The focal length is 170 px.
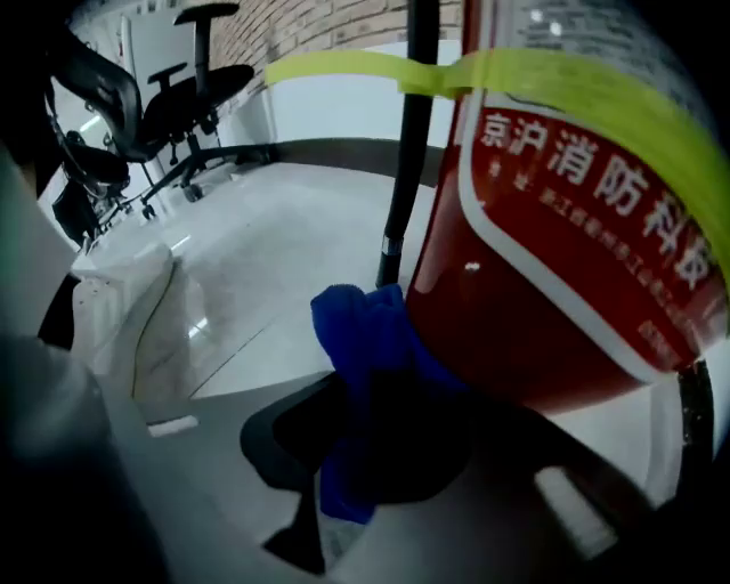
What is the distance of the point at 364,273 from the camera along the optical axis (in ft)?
0.661

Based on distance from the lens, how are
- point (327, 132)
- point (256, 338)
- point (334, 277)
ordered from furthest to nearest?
point (327, 132), point (334, 277), point (256, 338)

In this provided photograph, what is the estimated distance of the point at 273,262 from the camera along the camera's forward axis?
21.6 cm

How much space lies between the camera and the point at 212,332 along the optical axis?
15.1cm

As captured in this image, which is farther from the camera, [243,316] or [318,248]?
[318,248]

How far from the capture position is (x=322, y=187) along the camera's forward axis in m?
0.375

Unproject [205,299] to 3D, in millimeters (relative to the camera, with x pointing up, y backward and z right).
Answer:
(-16, -178, -203)

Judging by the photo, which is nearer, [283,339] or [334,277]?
[283,339]

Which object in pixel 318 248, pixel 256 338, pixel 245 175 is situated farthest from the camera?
pixel 245 175

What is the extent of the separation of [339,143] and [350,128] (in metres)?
0.059

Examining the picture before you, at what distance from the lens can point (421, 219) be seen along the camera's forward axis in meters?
0.281

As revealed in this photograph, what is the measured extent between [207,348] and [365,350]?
17.2 cm

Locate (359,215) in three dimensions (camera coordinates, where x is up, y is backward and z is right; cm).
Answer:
(12.5, -28.6, -0.4)

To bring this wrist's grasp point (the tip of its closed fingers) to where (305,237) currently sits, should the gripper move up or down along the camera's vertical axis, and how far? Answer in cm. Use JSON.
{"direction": "up", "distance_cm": 12.7}

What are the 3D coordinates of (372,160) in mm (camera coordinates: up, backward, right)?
(342, -403, 27)

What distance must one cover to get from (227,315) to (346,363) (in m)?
0.159

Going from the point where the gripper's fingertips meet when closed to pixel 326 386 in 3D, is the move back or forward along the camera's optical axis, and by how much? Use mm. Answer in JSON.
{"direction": "back", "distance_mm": 24}

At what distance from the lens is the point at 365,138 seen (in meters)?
0.372

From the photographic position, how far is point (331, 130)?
0.407 metres

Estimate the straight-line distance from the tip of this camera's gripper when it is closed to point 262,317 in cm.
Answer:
11.5

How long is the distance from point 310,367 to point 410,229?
23.7 centimetres

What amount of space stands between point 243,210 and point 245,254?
7.34 inches

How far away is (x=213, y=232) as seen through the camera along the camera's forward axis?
0.282m

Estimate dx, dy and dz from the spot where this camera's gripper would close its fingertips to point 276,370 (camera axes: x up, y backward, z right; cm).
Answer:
(-2.0, -2.6, -6.8)

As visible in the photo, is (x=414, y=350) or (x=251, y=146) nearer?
(x=414, y=350)

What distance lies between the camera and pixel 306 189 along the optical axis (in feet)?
1.219

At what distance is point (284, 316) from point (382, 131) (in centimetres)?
46.6
